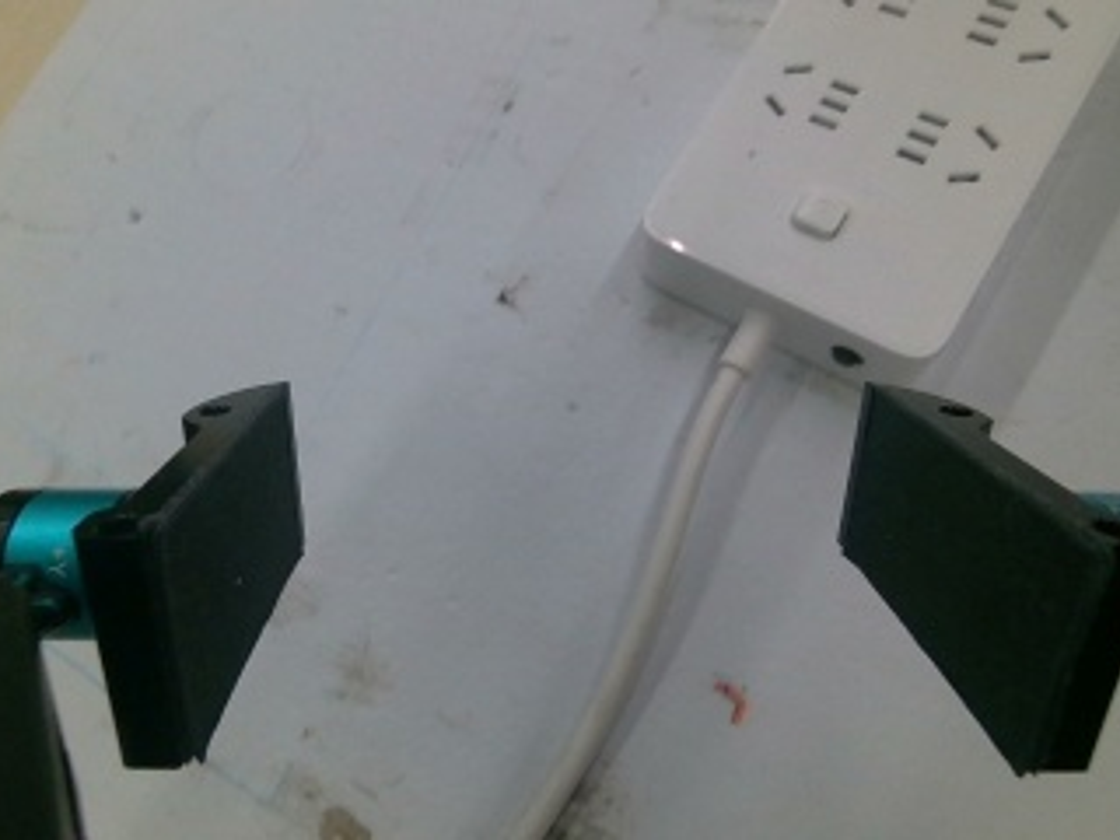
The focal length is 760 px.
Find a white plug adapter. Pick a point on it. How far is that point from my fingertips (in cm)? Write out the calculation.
Where the fingertips would meet: at (569, 470), depth ≈ 11.4 cm
White plug adapter: at (834, 208), depth ≈ 20.3 cm
Ahead = object depth − fingertip depth = 20.3 − 11.4 = 8.9 cm
Right of the fingertips ≈ 7.9 cm
Down from the fingertips ≈ -6.4 cm
Distance = √(ahead² + right² + down²) = √(8.9² + 7.9² + (-6.4)²) = 13.5 cm
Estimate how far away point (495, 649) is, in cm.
21.6
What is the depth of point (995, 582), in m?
0.08
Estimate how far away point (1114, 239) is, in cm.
21.7
